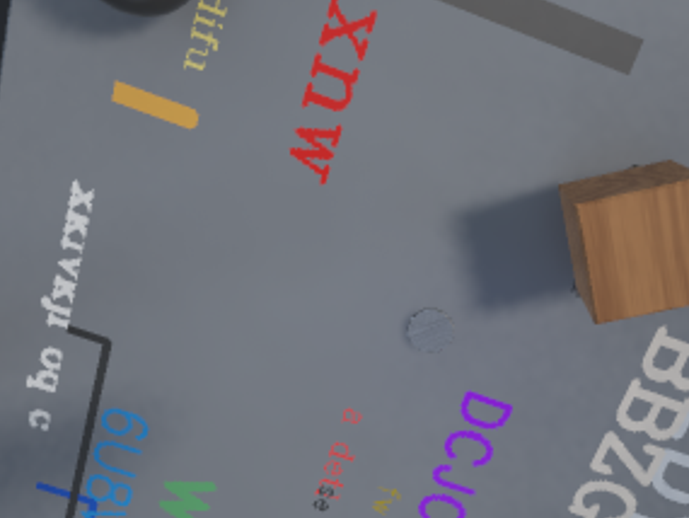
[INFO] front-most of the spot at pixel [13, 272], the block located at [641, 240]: block located at [641, 240]
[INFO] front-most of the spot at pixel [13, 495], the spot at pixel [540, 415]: spot at pixel [540, 415]
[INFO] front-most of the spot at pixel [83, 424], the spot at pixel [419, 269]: spot at pixel [419, 269]
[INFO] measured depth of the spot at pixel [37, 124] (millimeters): 269
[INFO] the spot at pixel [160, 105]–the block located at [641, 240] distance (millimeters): 176
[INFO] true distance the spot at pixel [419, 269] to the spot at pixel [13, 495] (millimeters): 209
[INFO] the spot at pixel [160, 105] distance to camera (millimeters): 259
